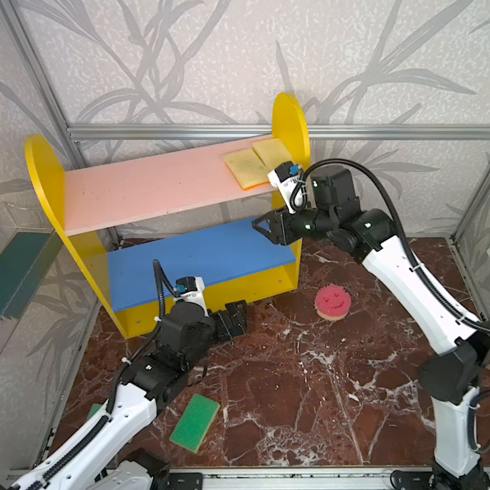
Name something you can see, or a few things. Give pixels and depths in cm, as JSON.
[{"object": "aluminium enclosure frame", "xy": [129, 132], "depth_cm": 95.4}, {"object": "green sponge", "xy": [189, 431], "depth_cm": 81.9}, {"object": "dark green scouring pad", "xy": [19, 275], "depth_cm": 65.2}]
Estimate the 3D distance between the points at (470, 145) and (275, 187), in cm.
69.1
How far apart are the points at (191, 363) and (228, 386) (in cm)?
31.7
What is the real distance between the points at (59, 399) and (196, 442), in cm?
41.1
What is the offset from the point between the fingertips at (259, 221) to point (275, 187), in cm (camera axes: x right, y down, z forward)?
3.2, -5.4, -7.9
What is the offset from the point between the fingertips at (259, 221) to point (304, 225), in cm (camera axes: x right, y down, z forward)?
8.7, 2.0, -10.0
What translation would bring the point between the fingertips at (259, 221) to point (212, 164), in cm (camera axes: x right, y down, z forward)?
-10.7, -13.4, 5.1
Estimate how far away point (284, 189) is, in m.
0.675
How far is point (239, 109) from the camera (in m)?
0.941
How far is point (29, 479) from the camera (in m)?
0.420
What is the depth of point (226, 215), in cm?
121.3
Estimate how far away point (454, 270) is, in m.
1.159
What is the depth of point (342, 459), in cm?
79.7
